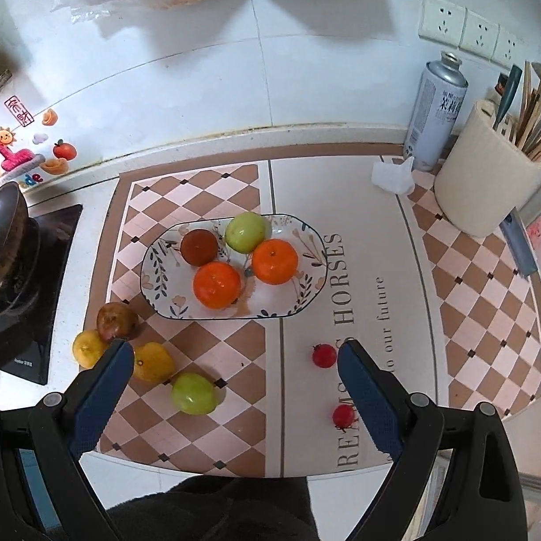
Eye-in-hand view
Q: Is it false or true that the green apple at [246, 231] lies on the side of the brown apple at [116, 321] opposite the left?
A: true
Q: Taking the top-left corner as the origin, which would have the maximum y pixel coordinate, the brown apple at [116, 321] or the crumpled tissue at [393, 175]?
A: the brown apple
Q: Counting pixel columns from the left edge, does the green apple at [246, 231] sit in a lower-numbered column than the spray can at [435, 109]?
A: yes
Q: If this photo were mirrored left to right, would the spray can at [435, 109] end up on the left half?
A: yes
